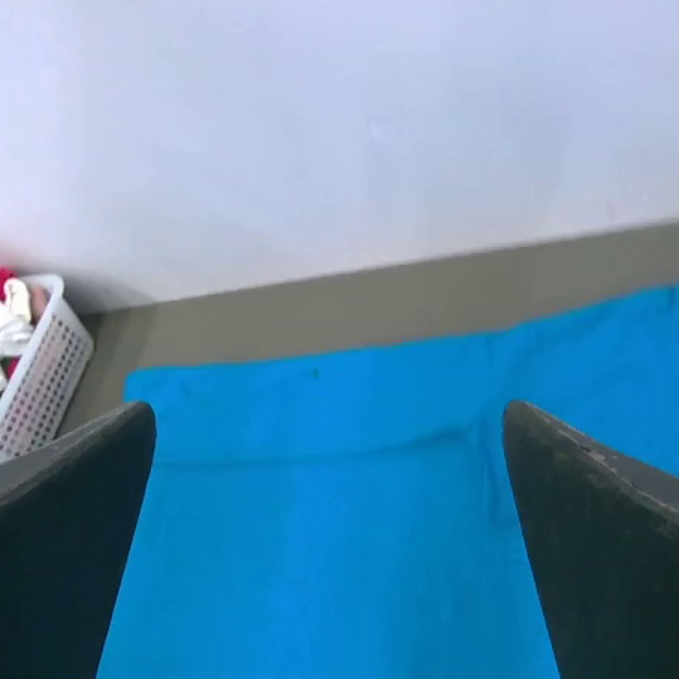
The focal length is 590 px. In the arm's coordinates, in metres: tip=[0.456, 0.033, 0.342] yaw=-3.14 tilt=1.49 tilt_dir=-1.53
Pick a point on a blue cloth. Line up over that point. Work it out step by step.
Blue cloth: pixel (328, 540)
Where the gripper would land: (534, 619)
Gap right in the picture ~ -0.154 m
Gap up in the picture ~ 0.070 m
Picture right, in the arm's axes = (cos(yaw), sin(yaw)) = (cos(-3.14), sin(-3.14)) = (-1.000, -0.002)
Picture up, in the arm's axes = (-sin(yaw), cos(yaw)) = (0.002, -1.000)
Move = gap right * picture right + gap up * picture up = -0.154 * (-1.000, -0.002) + 0.070 * (0.002, -1.000) = (0.154, -0.070) m
New position = tip + move = (0.456, 0.033) + (0.154, -0.070) = (0.610, -0.037) m
Distance to move = sqrt(0.154**2 + (-0.070)**2) = 0.169 m
Lined up before the move (within 0.02 m)? 0.169 >= 0.02, so no
